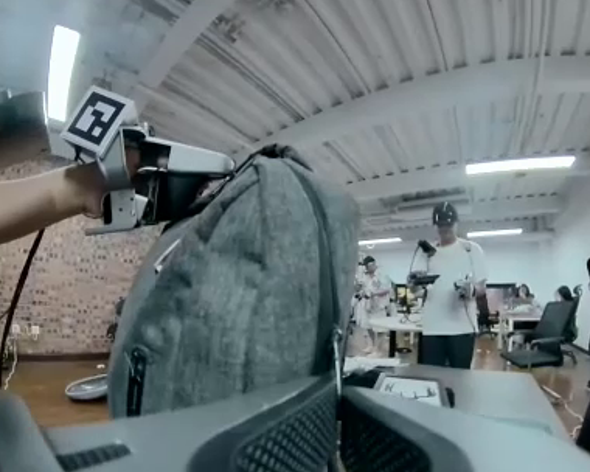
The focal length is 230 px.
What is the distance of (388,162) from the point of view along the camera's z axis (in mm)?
3335

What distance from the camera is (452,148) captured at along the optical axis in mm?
2695

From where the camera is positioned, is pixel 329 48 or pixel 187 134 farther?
pixel 187 134

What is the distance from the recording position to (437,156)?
2948 mm

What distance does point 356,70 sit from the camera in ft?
6.32

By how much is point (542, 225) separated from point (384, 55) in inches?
187.33

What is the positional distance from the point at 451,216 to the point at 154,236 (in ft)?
12.38

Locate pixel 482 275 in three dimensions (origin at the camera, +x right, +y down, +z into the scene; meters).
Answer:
(1.107, 0.216, 1.110)

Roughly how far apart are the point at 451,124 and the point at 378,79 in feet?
3.62

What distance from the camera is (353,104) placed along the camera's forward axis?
2.26m

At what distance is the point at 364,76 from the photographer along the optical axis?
1.98 m

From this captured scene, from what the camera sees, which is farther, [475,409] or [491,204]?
[491,204]

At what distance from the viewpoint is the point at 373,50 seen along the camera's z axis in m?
1.68

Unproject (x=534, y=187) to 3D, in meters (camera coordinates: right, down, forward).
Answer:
(4.232, -1.049, 2.905)

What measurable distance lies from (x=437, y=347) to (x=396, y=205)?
145.03 inches

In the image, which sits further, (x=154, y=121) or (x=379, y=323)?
(x=154, y=121)

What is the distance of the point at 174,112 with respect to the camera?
2669 millimetres
